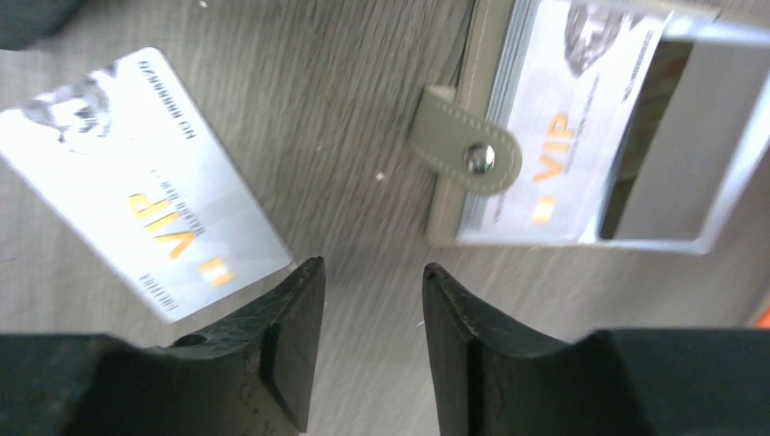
Which half of the photo would you search to find the taupe folding card holder at pixel (592,140), left or right?
Answer: right
If the gripper swept sideways toward the white VIP card at pixel (111,145), which of its sides, right or left, would the gripper reach last, as seen from the camera?
Answer: left
If the gripper's lateral error is its position minus the white VIP card at pixel (111,145)'s, with leftward positive in the camera view, is that error positive or negative?
Answer: negative
